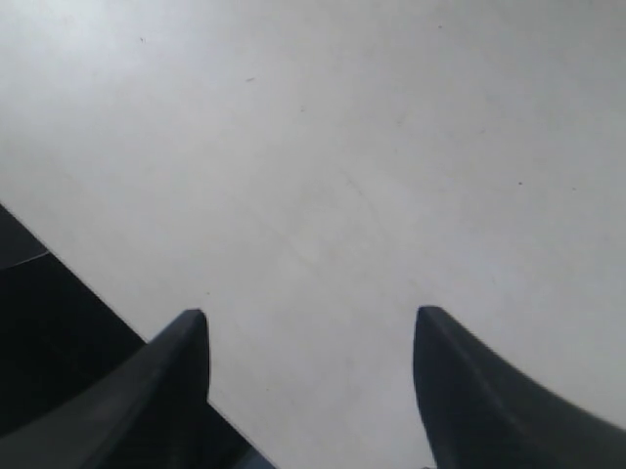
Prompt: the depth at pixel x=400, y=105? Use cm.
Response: 30.4

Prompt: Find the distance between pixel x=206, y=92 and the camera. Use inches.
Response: 12.3

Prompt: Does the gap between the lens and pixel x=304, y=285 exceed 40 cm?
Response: no

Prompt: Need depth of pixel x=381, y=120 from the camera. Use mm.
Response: 303

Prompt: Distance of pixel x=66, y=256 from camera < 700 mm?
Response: yes

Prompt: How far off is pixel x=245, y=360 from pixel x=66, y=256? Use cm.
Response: 12.9

